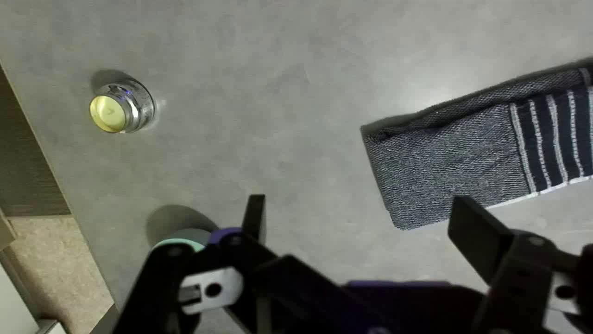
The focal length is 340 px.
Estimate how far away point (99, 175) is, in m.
0.632
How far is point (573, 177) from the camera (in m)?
0.449
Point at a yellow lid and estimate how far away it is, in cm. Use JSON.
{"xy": [108, 114], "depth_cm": 49.8}
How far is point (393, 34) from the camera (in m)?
0.448
